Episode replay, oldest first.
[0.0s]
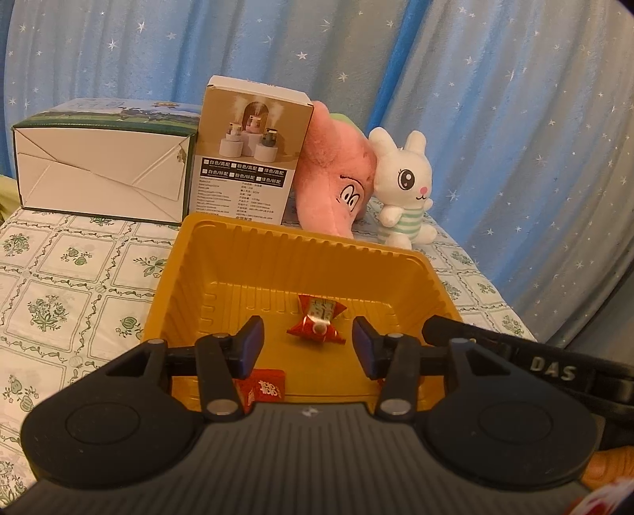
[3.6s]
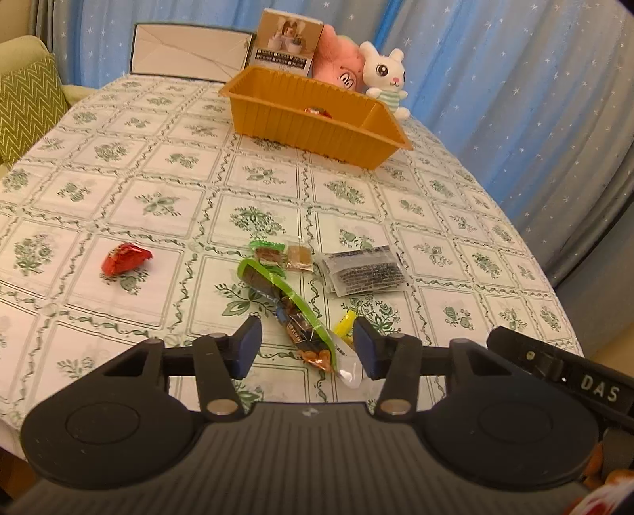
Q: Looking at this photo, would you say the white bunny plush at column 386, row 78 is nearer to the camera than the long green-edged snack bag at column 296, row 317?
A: nope
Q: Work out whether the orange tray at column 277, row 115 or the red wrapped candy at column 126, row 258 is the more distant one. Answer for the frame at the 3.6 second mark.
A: orange tray
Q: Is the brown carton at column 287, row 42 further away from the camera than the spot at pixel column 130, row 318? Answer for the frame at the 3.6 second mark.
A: yep
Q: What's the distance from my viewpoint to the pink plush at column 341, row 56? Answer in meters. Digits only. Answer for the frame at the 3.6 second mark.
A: 0.570
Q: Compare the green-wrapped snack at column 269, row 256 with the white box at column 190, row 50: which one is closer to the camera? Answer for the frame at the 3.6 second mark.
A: green-wrapped snack
